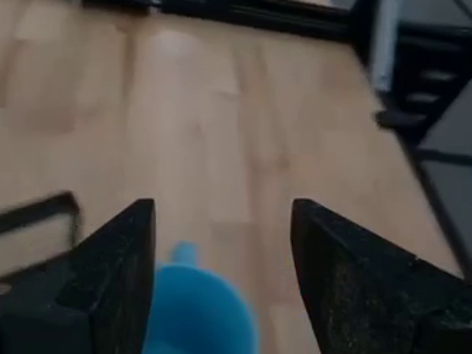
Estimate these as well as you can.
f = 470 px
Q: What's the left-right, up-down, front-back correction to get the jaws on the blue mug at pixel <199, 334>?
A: Left by 3 millimeters, down by 167 millimeters and forward by 148 millimeters
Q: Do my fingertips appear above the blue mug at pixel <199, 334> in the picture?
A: Yes
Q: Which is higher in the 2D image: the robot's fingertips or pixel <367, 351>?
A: The robot's fingertips
